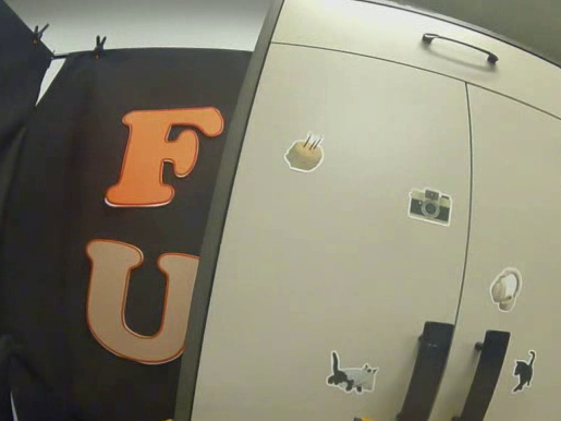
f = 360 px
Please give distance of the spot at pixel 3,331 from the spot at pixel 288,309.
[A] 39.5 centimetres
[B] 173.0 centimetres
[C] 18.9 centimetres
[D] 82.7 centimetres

D

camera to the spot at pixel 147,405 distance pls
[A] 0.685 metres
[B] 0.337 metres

A

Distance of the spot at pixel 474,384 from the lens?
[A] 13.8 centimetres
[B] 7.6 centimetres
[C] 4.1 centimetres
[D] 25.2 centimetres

D

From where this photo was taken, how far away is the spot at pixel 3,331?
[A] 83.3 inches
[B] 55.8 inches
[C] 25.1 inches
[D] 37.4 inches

C

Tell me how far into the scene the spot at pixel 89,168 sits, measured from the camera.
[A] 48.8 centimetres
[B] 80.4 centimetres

B

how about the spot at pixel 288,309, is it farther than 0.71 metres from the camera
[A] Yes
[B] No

B

